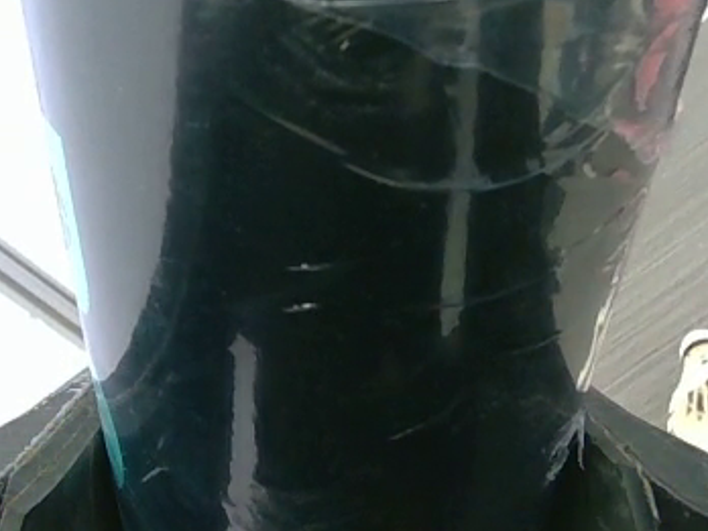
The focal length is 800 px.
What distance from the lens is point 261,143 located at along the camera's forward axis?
6.5cm

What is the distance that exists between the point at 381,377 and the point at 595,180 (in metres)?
0.027

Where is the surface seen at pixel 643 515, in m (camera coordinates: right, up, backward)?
(0.030, -0.026, -0.082)

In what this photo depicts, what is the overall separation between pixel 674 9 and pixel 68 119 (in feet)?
0.179

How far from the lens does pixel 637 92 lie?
70 mm

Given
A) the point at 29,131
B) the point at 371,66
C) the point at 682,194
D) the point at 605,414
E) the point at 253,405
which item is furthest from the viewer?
the point at 29,131

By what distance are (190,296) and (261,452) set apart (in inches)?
0.79

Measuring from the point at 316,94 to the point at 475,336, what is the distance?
0.096 ft

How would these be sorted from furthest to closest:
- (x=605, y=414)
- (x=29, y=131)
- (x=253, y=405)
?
(x=29, y=131), (x=605, y=414), (x=253, y=405)

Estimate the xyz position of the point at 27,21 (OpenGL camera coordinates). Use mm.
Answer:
(-30, 23, -74)

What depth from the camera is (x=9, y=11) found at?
0.624m

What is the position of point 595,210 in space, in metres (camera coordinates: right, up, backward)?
(0.023, 0.005, -0.076)

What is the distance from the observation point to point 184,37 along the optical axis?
6.2 cm

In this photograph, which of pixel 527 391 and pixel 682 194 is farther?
pixel 682 194

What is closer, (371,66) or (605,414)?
(371,66)

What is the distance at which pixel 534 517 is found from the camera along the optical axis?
10.2 centimetres

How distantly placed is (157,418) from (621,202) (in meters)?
0.055

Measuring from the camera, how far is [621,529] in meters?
0.088

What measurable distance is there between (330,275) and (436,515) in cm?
3.6

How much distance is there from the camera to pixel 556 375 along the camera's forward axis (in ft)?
0.285

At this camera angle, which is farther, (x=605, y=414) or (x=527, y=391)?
(x=605, y=414)

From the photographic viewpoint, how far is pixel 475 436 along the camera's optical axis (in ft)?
0.282

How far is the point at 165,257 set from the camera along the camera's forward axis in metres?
0.075
